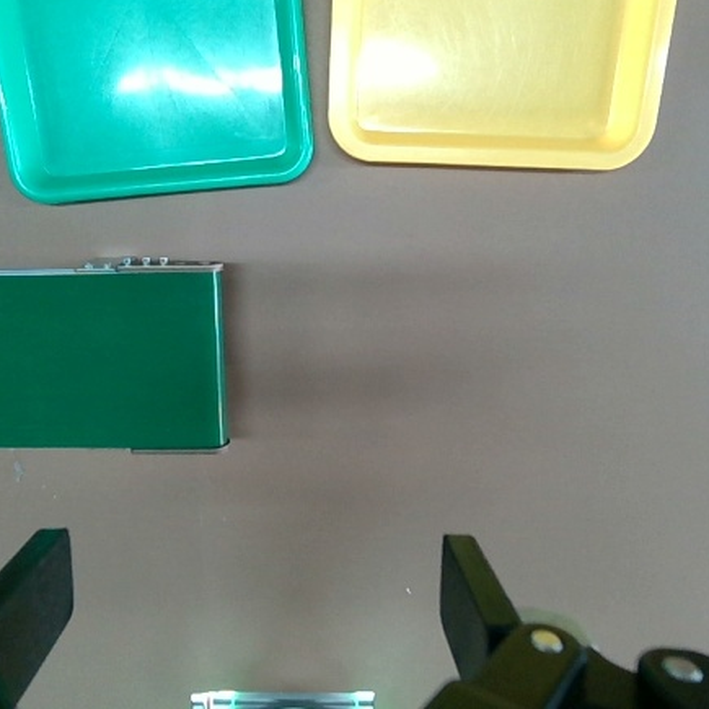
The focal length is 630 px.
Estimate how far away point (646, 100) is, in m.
0.500
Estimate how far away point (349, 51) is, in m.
0.503
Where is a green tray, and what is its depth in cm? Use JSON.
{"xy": [145, 44], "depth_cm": 51.7}
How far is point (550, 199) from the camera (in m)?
0.546
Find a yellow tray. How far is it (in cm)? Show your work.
Position in the image: (493, 44)
Edges: (331, 48), (667, 48)
Size in the image = 667 - 331 = 336 px
Real size: about 26.3 cm
Depth = focal length * real size / size in the image = 630 * 26.3 / 336 = 49.3 cm
